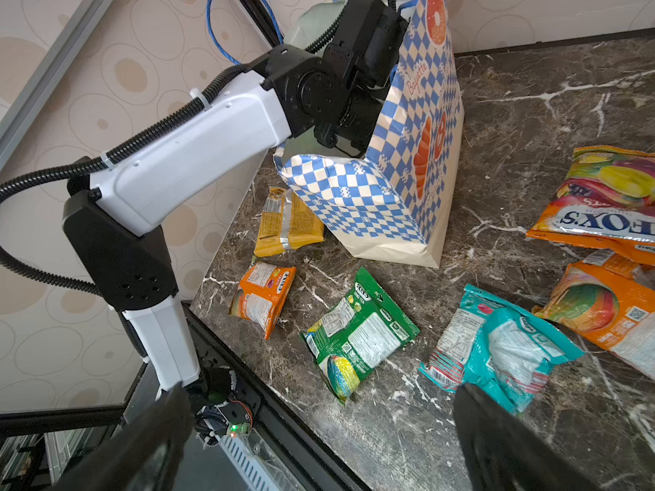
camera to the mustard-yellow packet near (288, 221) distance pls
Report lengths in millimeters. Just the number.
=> 558
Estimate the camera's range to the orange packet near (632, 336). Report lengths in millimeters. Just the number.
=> 277
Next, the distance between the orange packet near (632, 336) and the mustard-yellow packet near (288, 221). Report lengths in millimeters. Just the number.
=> 490
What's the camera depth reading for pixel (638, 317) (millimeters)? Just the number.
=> 270
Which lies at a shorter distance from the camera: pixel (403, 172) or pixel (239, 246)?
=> pixel (403, 172)
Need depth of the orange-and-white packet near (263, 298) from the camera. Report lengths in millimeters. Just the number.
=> 542
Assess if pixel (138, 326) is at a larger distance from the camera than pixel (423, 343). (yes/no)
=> No
